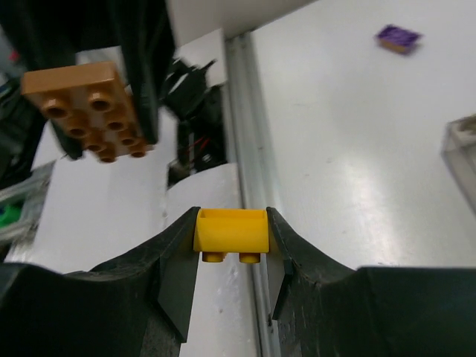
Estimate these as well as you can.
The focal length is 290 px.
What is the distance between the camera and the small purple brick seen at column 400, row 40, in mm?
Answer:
467 mm or so.
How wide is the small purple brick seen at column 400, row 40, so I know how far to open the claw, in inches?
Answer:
roughly 1.5 in
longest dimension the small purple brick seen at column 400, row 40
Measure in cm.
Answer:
I make the small purple brick seen at column 400, row 40 about 6.2 cm.
